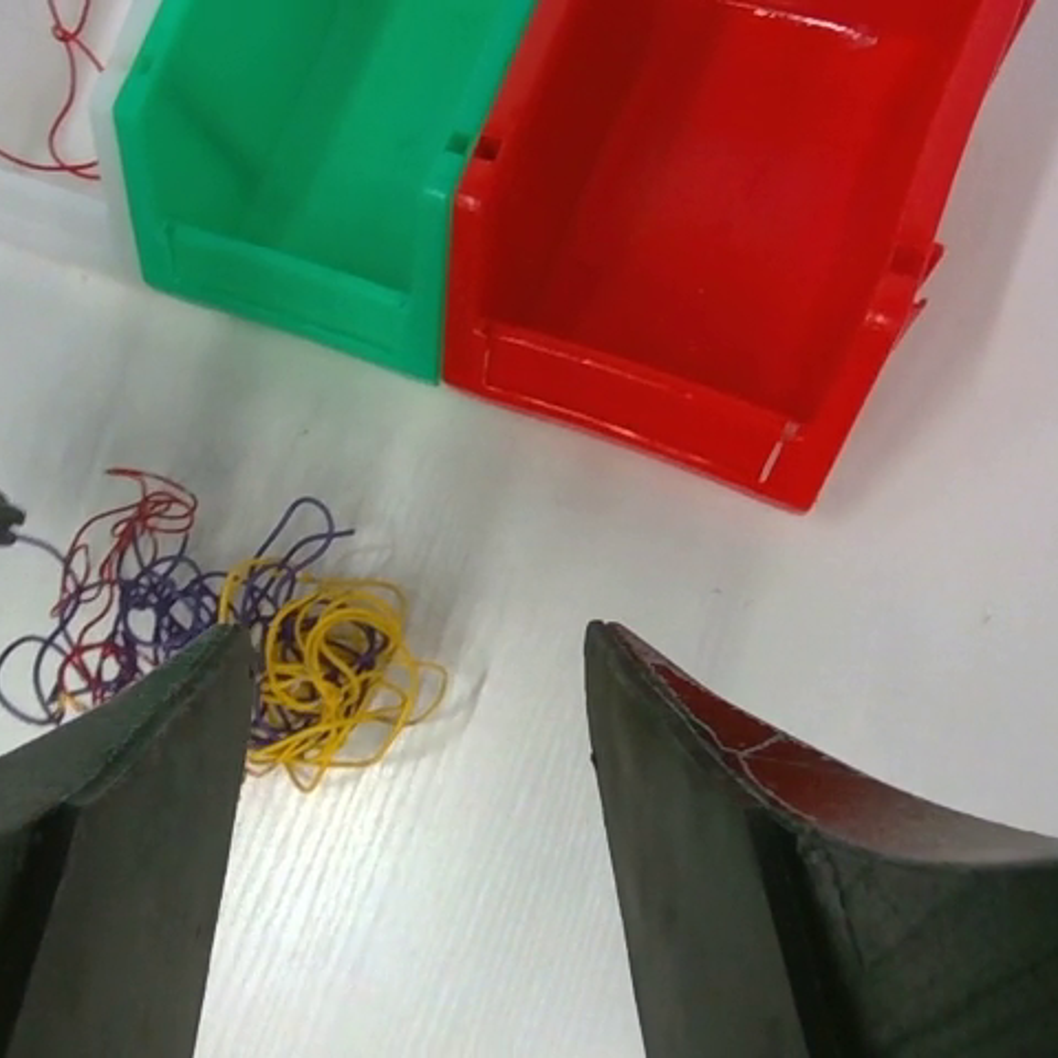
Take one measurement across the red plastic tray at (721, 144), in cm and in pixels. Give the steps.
Real size: about 12.2 cm
Opposite edges: (496, 105), (936, 263)
Size in pixels = sqrt((936 - 496)^2 + (263 - 105)^2) = 468 px
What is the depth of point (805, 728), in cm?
29.1
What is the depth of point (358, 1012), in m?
0.313
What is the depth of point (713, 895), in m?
0.084
